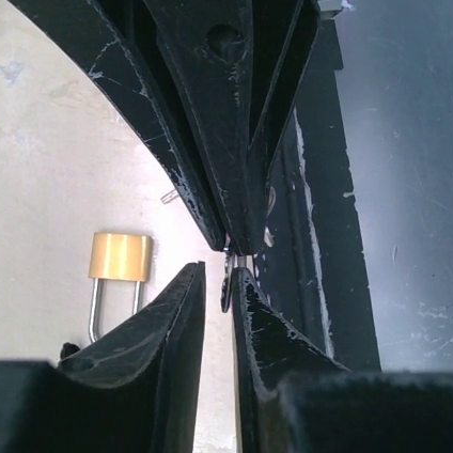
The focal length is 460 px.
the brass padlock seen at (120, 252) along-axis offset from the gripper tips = 179mm
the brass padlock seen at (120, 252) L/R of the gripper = Left
